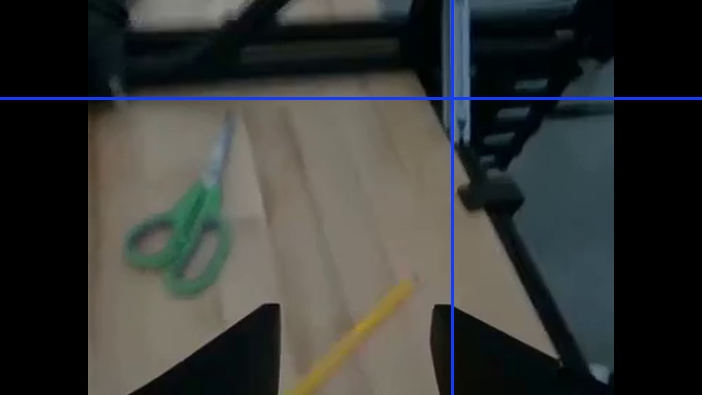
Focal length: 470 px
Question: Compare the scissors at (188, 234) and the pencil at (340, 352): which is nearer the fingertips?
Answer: the pencil

